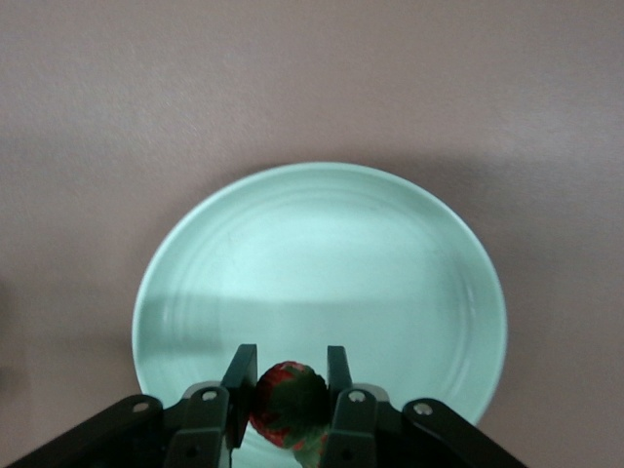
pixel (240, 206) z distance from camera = 19.4 cm
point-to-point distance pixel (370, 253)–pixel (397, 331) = 5.2 cm
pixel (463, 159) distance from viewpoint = 20.8 cm
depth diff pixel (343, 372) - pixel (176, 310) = -7.0 cm
